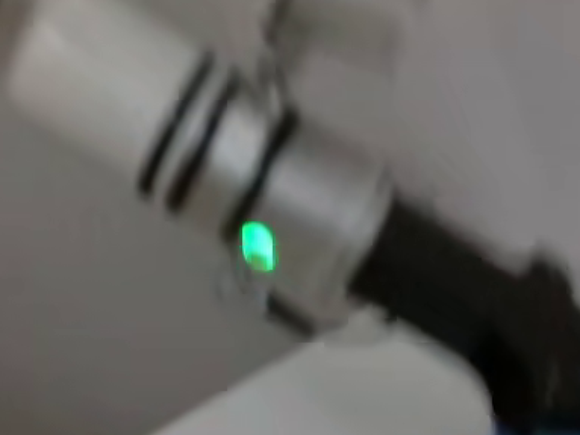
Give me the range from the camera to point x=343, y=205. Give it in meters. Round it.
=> 0.36 meters
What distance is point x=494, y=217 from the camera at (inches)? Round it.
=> 29 inches
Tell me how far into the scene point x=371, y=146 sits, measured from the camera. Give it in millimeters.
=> 853 millimeters
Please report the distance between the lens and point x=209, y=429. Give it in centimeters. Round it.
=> 73 centimeters
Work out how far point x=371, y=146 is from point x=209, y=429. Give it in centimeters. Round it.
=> 30 centimeters
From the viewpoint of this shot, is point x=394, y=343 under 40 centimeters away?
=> no
